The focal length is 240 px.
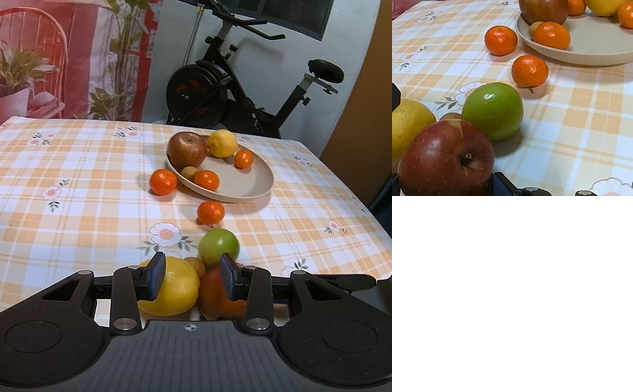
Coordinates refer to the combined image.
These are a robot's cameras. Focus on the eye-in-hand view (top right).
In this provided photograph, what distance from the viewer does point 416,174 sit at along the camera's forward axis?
4.34 inches

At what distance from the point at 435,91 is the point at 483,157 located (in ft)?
0.547

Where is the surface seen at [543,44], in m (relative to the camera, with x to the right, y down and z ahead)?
(0.036, -0.058, 0.263)

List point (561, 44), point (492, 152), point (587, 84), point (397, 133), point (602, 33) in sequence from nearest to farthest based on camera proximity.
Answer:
point (492, 152) < point (397, 133) < point (587, 84) < point (561, 44) < point (602, 33)

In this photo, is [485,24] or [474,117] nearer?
[474,117]

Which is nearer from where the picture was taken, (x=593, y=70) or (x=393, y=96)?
(x=393, y=96)

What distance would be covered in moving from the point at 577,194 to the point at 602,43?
225mm

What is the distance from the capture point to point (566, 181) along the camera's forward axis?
16.1 cm

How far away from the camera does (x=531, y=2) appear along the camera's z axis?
29.1 cm

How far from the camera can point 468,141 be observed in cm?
12.7

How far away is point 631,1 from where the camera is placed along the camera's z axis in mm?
280

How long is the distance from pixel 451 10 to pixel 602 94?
405 millimetres

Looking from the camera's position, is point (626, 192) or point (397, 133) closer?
point (626, 192)

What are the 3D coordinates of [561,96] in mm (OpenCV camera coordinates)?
(47, -2, 228)

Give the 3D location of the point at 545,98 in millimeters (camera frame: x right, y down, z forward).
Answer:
(31, 0, 230)

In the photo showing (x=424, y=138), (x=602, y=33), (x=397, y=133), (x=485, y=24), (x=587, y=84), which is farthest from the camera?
(x=485, y=24)

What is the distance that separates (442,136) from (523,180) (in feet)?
0.252

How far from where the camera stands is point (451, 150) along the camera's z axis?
11.7 centimetres

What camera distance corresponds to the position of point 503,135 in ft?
0.604

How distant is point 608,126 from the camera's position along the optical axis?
0.189 metres

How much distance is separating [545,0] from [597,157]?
19.9 centimetres

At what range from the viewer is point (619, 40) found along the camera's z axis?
27.5 cm

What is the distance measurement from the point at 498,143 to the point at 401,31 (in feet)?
1.350
